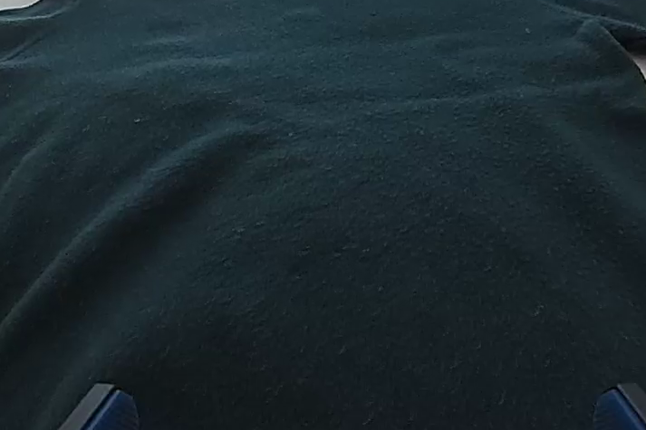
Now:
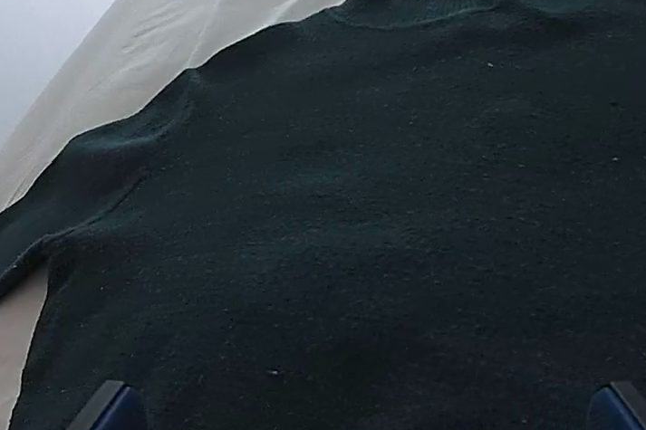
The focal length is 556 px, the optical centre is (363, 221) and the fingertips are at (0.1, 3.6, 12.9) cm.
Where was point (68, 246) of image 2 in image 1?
out of view
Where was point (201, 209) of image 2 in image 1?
[85, 54]
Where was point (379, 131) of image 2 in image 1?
[216, 17]
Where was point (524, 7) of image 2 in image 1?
out of view
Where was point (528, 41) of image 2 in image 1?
out of view
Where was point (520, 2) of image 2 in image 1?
out of view
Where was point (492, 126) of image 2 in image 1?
[294, 19]
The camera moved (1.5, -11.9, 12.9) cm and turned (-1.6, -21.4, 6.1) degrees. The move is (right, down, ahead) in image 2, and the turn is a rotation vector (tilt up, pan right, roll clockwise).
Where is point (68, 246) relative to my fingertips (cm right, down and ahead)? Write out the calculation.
Same point in image 1: out of view, so can't triangulate
Depth by eye ≈ 31.4 cm
Right of the camera ≈ -18.6 cm
Down from the camera ≈ 1.6 cm
From the fingertips = (right, down, depth) - fingertips = (-18.6, 1.6, 31.4) - (0.1, 3.6, 12.9) = (-18.7, -2.0, 18.5) cm
Would closing now pinch that exact spot? no
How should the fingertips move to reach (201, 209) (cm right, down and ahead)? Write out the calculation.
Same point in image 1: (85, 54)
Lens distortion: too large to triangulate
Depth by eye ≈ 29.6 cm
Right of the camera ≈ -8.9 cm
Down from the camera ≈ -0.7 cm
From the fingertips = (right, down, depth) - fingertips = (-8.9, -0.7, 29.6) - (0.1, 3.6, 12.9) = (-9.0, -4.3, 16.7) cm
Would closing now pinch that exact spot? no
